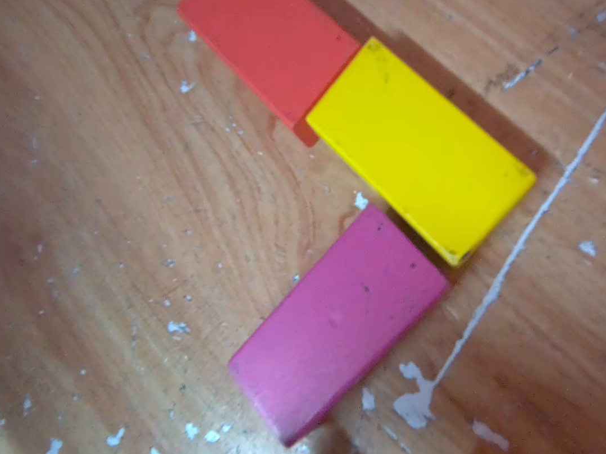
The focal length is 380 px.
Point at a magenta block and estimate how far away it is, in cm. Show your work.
Location: (338, 322)
Endpoints: (255, 407), (412, 243)
Size in the image = √((412 - 255)² + (407 - 243)²) = 227 px
Real size ≈ 6.0 cm
Depth = focal length × real size / size in the image = 380 × 6.0 / 227 = 10.0 cm
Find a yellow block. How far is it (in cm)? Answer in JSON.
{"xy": [420, 147], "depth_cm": 10.0}
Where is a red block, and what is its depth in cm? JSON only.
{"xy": [269, 32], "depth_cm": 11.6}
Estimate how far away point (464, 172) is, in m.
0.096
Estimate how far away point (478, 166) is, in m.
0.095
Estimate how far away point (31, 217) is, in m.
0.161
